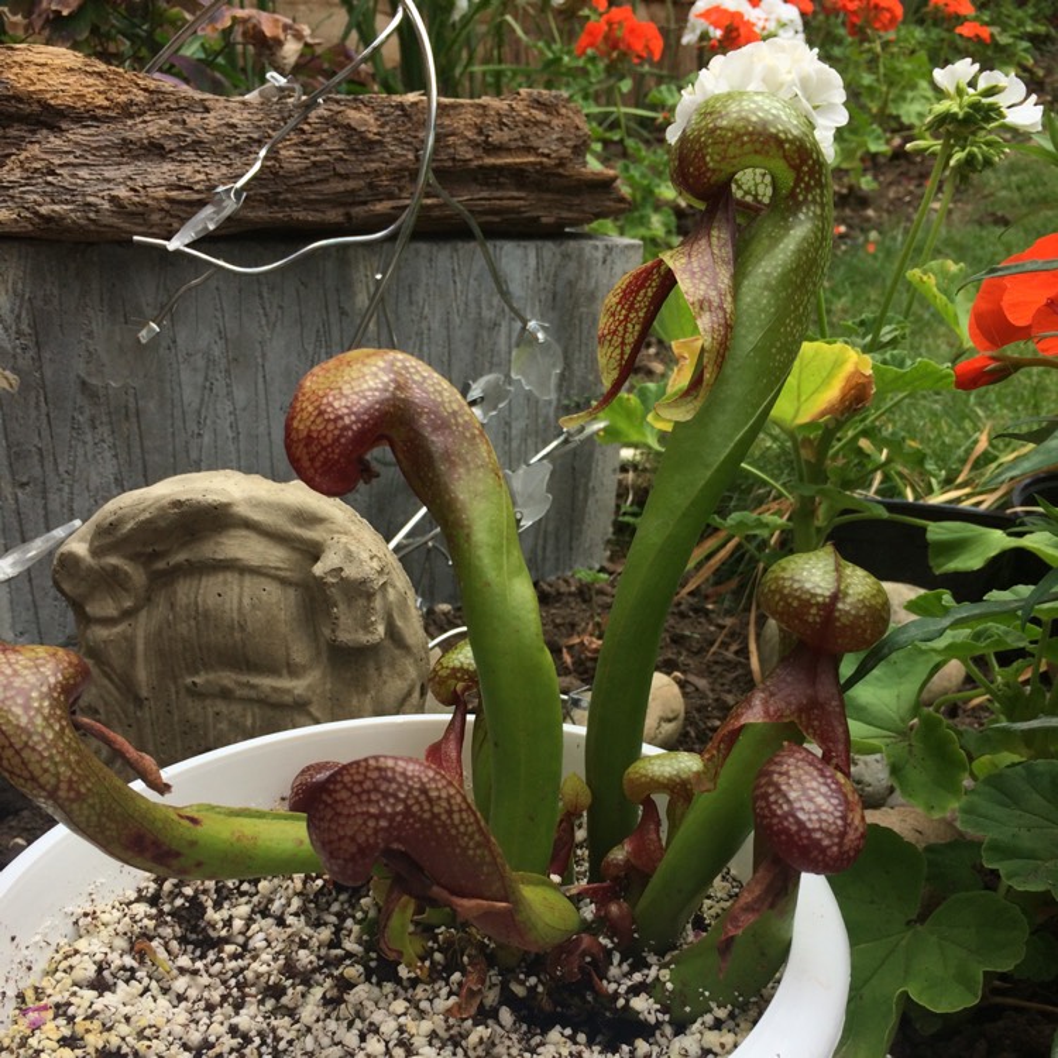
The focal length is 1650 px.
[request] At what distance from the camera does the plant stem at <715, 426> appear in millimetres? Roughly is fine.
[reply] around 605 millimeters
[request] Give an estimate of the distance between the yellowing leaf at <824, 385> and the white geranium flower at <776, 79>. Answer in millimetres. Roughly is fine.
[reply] around 163 millimeters
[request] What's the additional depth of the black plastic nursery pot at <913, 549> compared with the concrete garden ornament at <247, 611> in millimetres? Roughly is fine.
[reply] around 280 millimeters
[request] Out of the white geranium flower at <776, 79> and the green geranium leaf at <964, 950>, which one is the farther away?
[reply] the white geranium flower
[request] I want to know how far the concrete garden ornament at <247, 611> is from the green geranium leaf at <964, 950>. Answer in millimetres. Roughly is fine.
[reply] around 387 millimeters
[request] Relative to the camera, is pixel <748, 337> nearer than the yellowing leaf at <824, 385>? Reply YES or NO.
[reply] YES
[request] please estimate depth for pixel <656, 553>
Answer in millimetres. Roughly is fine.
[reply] around 616 millimeters
